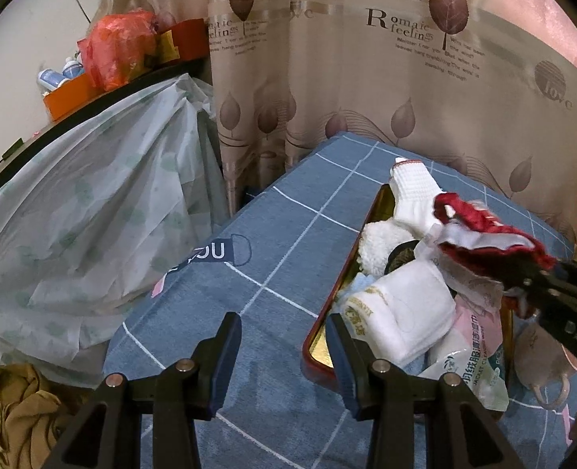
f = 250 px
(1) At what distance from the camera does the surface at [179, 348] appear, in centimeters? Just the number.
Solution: 19.1
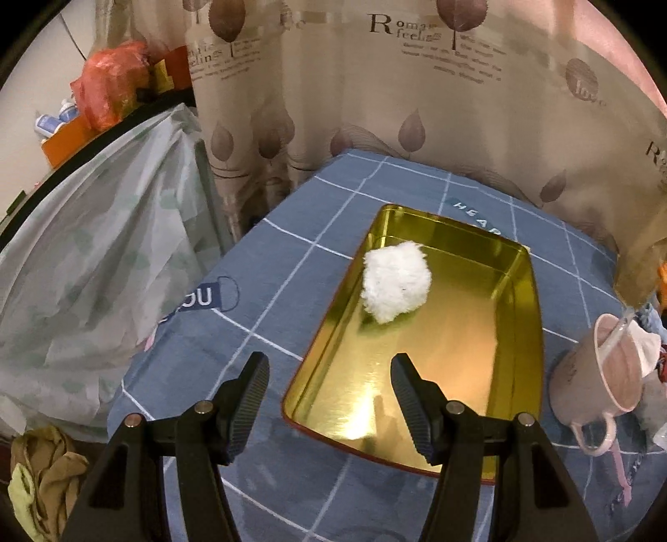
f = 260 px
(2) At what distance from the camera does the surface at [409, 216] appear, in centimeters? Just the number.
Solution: 26.4
